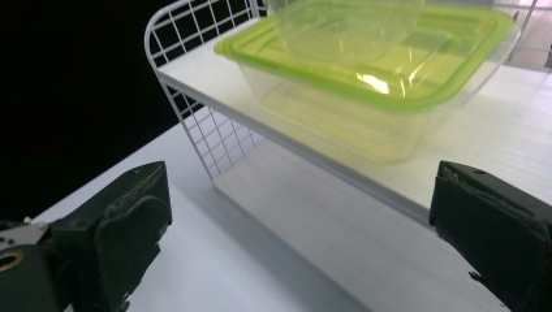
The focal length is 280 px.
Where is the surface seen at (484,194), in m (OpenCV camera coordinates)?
(0.054, 0.010, 0.072)

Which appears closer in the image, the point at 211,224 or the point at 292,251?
the point at 292,251

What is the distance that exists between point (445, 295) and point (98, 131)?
2.527ft

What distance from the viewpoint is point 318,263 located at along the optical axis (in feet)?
1.029

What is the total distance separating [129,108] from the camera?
2.409ft

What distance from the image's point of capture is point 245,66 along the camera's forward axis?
0.628 feet

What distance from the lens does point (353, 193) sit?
37.0cm

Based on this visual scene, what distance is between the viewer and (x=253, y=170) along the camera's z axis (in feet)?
1.413

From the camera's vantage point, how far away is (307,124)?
7.52 inches

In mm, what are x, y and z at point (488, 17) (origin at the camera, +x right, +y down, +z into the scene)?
(119, -77, 156)

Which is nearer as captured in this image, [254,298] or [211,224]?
[254,298]

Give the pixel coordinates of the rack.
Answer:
[195, 122]

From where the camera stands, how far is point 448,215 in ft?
0.274

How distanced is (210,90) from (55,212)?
40.0 centimetres

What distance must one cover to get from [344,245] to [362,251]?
0.021 meters

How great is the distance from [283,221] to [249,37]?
23.4 centimetres

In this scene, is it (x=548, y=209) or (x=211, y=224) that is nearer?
(x=548, y=209)

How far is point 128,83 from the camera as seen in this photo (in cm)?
70.4
